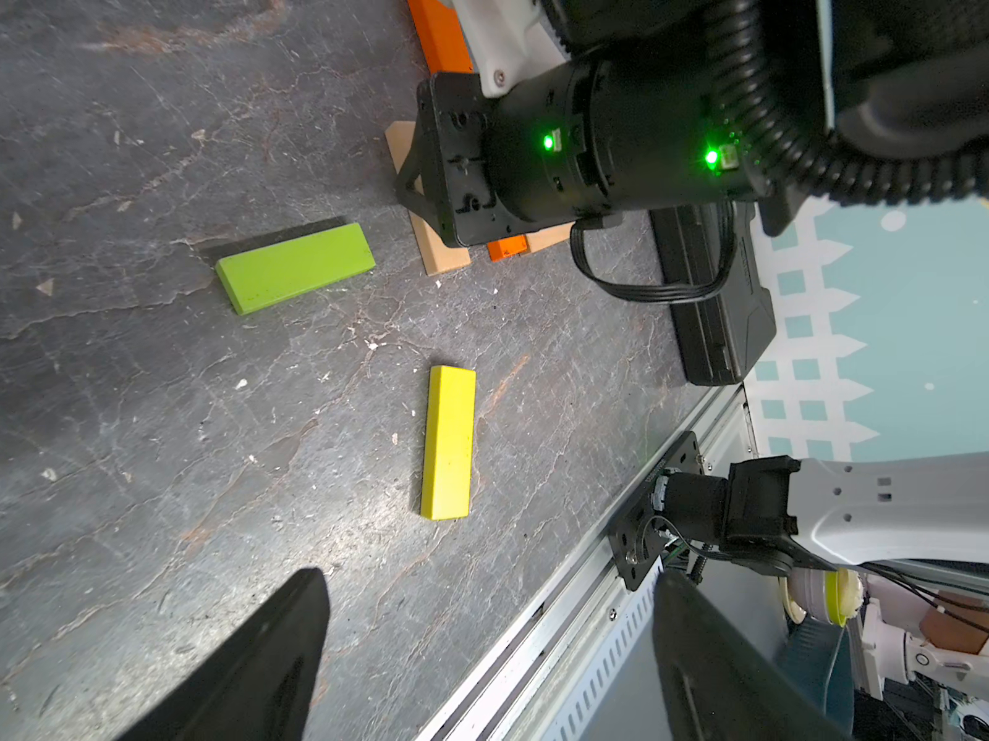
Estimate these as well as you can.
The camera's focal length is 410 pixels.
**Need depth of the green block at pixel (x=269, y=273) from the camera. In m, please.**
About 0.20 m from the camera.

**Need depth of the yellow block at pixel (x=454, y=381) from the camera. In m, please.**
About 0.27 m from the camera.

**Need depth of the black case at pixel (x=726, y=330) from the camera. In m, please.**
About 0.47 m from the camera.

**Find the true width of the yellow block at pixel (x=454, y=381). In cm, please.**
Probably around 3 cm.

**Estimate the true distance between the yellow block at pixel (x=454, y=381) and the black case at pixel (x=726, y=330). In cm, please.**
Roughly 36 cm.

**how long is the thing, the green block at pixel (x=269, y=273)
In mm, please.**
Approximately 74 mm.

